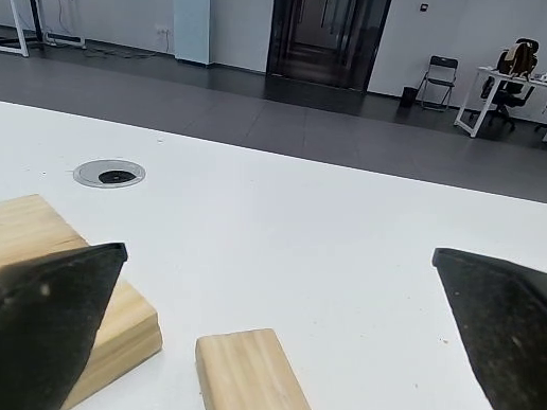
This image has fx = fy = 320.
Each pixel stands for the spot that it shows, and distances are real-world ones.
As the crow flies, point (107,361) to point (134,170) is 8.8 inches.
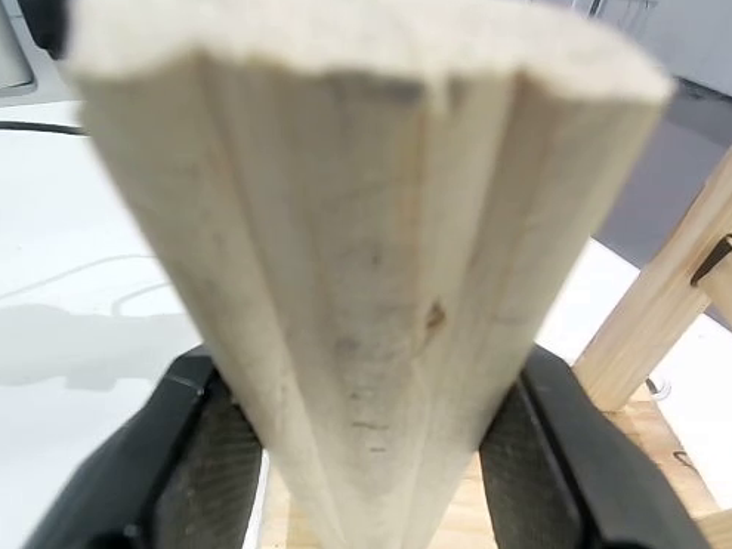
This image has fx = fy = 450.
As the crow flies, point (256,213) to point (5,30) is 6.5 inches.
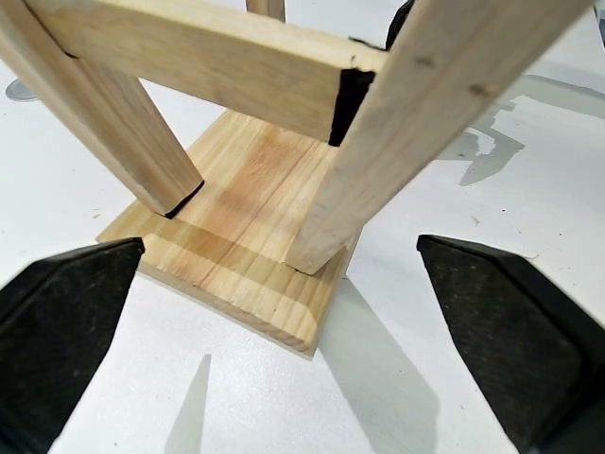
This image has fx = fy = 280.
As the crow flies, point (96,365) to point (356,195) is 3.4 inches.
